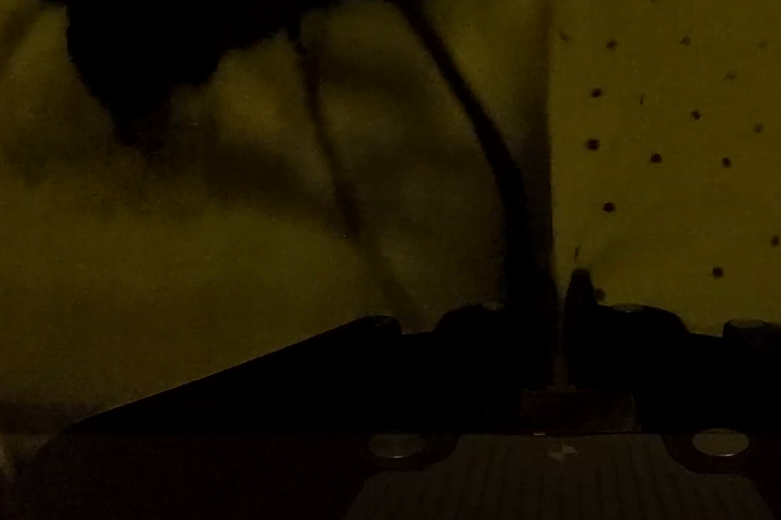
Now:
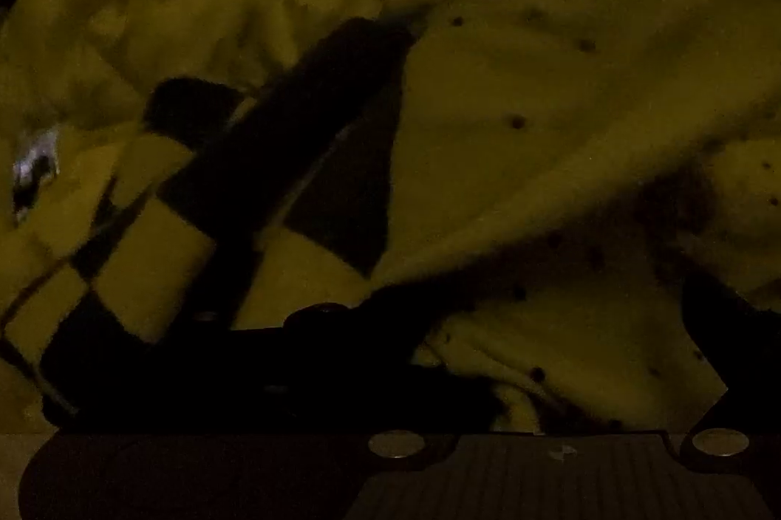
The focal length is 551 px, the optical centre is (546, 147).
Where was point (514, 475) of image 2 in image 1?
on the gripper
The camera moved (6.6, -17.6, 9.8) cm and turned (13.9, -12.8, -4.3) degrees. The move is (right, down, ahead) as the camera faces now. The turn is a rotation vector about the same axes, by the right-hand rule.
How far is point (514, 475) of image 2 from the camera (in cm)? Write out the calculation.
Same point in image 1: it moves with the camera, so can't triangulate
Depth by eye ≈ 5.4 cm
